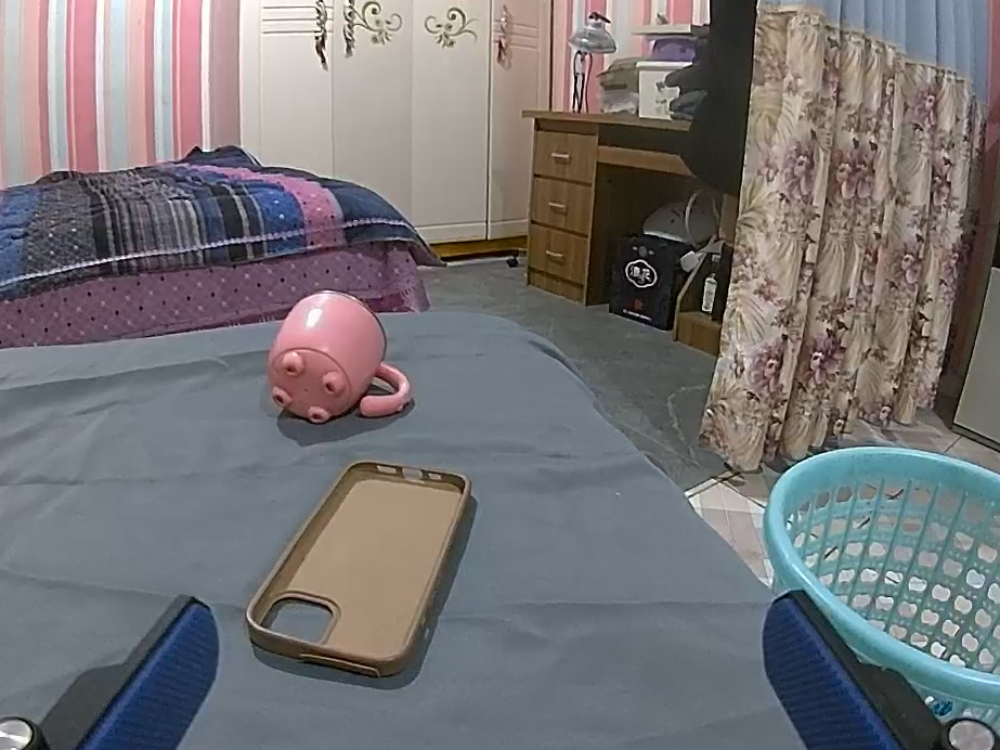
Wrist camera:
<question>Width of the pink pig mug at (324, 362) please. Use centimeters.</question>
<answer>Roughly 8.3 centimeters.</answer>
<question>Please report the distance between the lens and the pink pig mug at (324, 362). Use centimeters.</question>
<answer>Roughly 43.3 centimeters.</answer>
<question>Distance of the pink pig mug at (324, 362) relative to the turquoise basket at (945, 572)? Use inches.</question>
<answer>Roughly 19.1 inches.</answer>
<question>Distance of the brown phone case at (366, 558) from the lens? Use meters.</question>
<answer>Roughly 0.320 meters.</answer>
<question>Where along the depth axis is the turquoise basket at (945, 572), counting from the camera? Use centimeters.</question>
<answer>Roughly 41.1 centimeters.</answer>
